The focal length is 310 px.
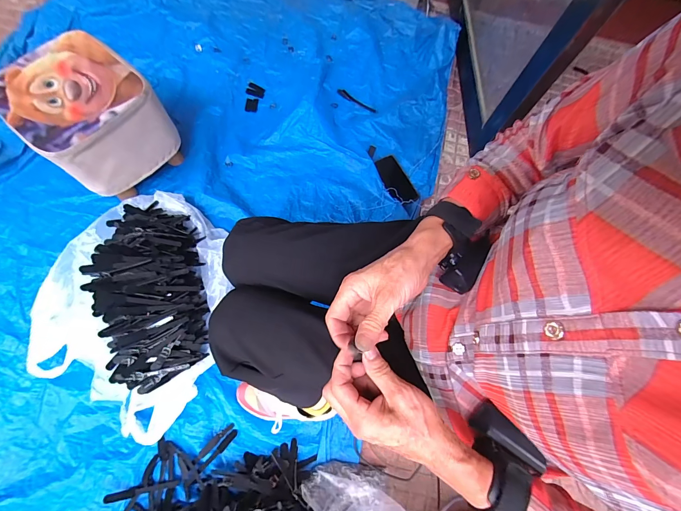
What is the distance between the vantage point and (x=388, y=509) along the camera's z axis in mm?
660

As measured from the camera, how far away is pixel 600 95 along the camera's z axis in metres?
0.241

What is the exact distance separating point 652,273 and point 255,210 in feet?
2.695

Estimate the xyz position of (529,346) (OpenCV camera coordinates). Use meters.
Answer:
(0.134, 0.065, 0.221)

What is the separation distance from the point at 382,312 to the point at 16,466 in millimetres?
928

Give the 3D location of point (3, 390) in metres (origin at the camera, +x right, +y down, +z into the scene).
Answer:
(-0.775, 0.310, 0.717)

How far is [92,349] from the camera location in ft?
2.326

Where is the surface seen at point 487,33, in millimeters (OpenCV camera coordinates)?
(535, -805, 1133)

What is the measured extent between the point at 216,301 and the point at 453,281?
570mm

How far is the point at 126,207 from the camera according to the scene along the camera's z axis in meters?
0.832

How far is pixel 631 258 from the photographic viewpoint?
18.1 cm

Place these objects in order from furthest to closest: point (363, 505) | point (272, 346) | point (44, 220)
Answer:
1. point (44, 220)
2. point (363, 505)
3. point (272, 346)

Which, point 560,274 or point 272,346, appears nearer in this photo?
point 560,274

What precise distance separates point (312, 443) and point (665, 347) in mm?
721

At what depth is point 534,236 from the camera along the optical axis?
0.228 meters

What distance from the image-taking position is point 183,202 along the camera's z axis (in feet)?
2.613

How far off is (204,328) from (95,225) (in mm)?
387

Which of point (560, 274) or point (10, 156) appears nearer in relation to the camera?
point (560, 274)

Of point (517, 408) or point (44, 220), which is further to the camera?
point (44, 220)

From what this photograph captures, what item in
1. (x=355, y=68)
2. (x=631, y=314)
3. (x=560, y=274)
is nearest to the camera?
(x=631, y=314)

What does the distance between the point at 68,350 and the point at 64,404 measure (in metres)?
0.126

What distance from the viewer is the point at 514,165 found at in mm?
337

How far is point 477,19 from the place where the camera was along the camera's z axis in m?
1.135
